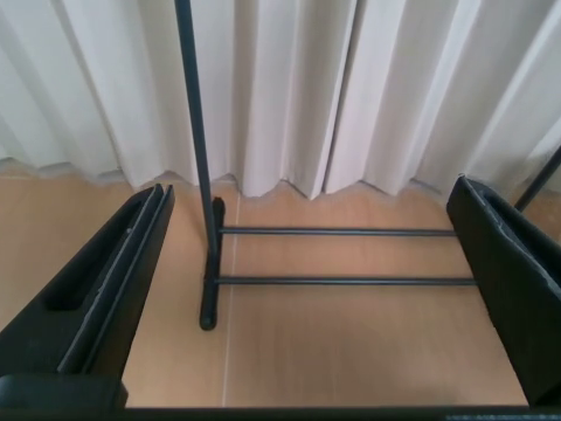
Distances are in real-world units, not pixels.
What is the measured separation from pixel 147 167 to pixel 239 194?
290 mm

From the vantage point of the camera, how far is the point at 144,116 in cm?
103.5

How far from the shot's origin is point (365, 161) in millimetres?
1184

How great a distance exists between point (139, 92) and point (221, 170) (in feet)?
1.037

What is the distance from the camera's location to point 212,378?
2.833 ft

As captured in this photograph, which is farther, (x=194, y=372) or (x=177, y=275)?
(x=177, y=275)

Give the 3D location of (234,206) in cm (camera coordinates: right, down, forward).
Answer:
(-14.7, -1.4, 120.1)

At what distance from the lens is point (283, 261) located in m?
1.080

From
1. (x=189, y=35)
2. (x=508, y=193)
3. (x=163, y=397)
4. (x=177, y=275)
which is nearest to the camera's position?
(x=189, y=35)

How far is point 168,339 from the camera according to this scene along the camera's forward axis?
0.918m

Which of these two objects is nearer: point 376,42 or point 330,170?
point 376,42

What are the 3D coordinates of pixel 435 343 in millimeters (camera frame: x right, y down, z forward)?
(382, 328, 942)

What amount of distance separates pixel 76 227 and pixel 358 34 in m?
0.937

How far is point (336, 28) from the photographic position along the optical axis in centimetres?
79.3

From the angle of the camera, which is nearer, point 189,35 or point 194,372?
point 189,35

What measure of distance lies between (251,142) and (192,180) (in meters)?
0.272

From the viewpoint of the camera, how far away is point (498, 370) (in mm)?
905

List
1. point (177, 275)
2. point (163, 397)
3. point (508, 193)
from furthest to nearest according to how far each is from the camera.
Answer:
point (508, 193)
point (177, 275)
point (163, 397)

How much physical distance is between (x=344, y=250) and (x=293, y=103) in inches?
17.24

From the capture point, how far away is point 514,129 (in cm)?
110.3

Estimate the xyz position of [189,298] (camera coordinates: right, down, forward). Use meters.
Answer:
(-0.236, 0.229, 0.992)

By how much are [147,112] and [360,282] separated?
2.404ft

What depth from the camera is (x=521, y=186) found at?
1257mm
